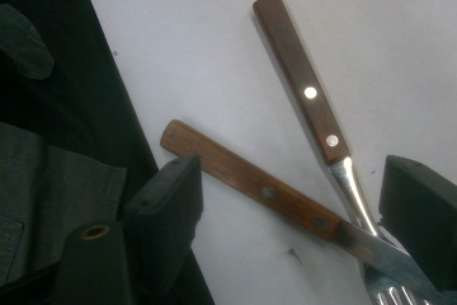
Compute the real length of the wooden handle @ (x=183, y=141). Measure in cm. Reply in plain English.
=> Probably 10.0 cm.
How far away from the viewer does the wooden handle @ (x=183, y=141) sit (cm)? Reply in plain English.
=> The depth is 14.3 cm.
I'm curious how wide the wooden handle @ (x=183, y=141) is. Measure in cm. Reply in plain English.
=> My estimate is 1.4 cm.
